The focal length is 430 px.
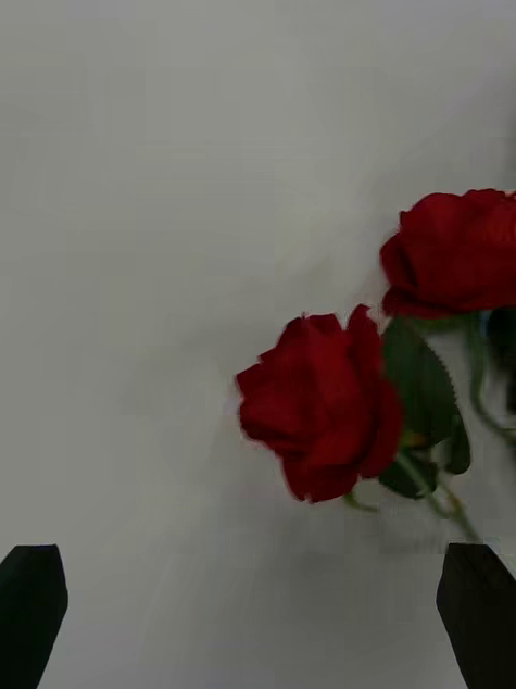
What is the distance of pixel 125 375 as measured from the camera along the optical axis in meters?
0.225

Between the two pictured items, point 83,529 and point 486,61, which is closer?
point 83,529

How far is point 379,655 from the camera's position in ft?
0.773

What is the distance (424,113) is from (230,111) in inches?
5.40

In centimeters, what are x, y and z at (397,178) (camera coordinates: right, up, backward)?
(9.2, 11.0, -28.1)

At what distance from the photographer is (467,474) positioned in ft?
0.866

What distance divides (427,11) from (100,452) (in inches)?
14.61

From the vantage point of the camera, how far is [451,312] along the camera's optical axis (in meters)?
0.233

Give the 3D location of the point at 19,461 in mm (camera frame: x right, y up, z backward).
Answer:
(-118, -58, -207)

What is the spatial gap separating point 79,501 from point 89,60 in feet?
0.806

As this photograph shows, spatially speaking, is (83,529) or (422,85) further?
(422,85)

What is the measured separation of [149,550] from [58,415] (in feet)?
0.272

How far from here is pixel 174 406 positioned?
22.8cm

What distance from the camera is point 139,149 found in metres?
0.243

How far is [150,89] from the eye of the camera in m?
0.250

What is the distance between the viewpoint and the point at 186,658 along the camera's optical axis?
0.697ft

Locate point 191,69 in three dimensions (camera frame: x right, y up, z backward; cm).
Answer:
(-4.0, 16.8, -25.8)

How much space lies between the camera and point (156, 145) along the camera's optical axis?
246 millimetres

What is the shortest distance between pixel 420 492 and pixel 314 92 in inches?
10.07

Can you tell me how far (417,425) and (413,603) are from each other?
0.107 m

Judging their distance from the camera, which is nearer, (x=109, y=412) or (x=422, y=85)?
(x=109, y=412)
